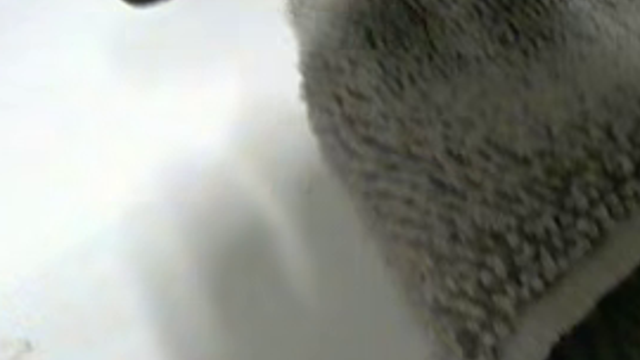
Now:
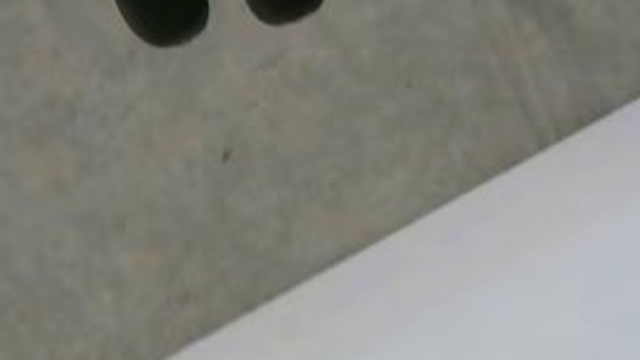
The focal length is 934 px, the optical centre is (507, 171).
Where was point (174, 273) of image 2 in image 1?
out of view
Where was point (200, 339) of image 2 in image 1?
out of view
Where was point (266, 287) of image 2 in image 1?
out of view
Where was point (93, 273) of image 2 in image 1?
out of view
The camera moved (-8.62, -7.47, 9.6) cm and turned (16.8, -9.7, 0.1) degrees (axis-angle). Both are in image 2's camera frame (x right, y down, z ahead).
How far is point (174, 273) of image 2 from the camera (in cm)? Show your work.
In image 1: out of view, so can't triangulate
Depth by eye ≈ 60.5 cm
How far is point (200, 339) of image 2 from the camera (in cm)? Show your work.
In image 1: out of view, so can't triangulate
Depth by eye ≈ 61.3 cm
